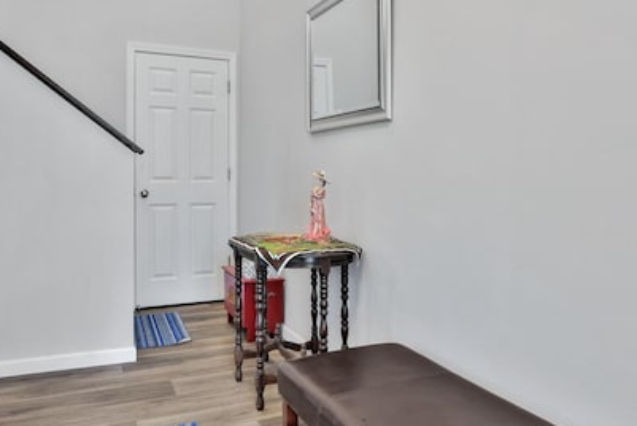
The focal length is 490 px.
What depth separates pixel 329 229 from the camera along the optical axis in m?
2.60

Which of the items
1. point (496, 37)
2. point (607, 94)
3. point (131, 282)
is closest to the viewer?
point (607, 94)

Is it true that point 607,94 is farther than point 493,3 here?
No

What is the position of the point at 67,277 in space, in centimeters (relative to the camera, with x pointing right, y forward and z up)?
(-142, 276, -36)

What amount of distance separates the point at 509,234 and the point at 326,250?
0.89 m

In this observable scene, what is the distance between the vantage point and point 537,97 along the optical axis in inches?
55.4

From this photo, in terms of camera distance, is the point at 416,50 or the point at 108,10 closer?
the point at 416,50

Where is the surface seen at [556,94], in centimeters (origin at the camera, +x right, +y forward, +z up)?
(66, 135, 33)

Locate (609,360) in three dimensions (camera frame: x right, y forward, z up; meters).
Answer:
(0.72, 1.26, -0.36)

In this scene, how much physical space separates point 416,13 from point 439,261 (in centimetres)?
97

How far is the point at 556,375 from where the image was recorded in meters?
1.40

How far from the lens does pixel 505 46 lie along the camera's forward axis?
4.92 ft

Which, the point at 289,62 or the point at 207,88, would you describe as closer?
the point at 289,62

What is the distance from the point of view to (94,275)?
2810mm

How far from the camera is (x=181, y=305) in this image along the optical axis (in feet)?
13.2

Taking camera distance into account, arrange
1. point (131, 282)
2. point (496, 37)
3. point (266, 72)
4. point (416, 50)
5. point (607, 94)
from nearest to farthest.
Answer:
1. point (607, 94)
2. point (496, 37)
3. point (416, 50)
4. point (131, 282)
5. point (266, 72)

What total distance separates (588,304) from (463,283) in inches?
18.5

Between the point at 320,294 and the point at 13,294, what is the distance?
1.69 m

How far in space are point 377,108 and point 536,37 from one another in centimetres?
82

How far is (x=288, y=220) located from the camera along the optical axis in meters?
3.17

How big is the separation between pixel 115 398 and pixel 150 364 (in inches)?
16.2

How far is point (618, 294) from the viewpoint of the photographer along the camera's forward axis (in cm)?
123

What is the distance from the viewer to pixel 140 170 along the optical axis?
384cm
